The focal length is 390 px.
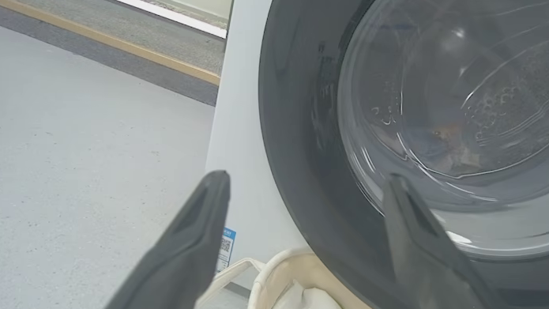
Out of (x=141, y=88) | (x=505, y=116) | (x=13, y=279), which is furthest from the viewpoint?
(x=141, y=88)

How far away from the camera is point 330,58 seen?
467 millimetres

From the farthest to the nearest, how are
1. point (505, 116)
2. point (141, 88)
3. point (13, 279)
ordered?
point (141, 88)
point (13, 279)
point (505, 116)

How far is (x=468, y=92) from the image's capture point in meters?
0.458

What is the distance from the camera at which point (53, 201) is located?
0.874 metres

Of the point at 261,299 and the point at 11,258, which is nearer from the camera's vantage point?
the point at 261,299

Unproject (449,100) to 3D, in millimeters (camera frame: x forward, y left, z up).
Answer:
(473, -219, 68)

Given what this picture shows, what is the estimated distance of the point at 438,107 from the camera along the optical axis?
482mm

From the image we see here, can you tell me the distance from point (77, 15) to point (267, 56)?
4.332ft

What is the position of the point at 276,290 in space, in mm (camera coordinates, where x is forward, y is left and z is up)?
(580, -2, -198)

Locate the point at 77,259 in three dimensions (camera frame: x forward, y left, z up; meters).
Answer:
(0.763, 0.362, -0.193)

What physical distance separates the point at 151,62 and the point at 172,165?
514mm

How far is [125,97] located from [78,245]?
0.643m

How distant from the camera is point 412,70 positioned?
469 millimetres

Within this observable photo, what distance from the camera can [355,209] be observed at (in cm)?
51.5

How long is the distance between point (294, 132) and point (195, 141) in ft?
2.337

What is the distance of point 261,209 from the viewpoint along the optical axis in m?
0.619

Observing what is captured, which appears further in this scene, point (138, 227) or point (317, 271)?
point (138, 227)

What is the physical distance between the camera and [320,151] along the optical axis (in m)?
0.504

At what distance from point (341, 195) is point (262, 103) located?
0.158 m

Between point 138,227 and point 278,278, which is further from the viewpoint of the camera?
point 138,227

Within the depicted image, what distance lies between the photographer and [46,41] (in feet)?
5.175

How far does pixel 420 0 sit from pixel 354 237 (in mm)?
306
